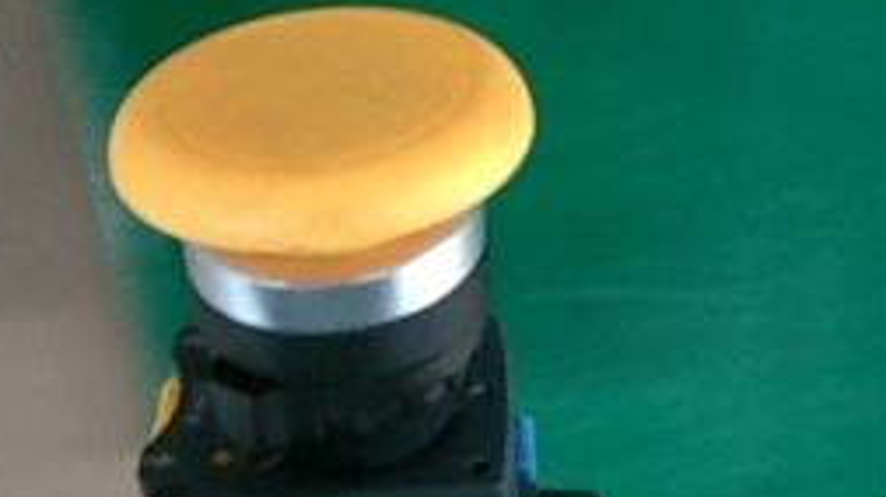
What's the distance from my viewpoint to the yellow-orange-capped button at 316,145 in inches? 4.9in.
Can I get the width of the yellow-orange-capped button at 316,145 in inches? 1.5in.
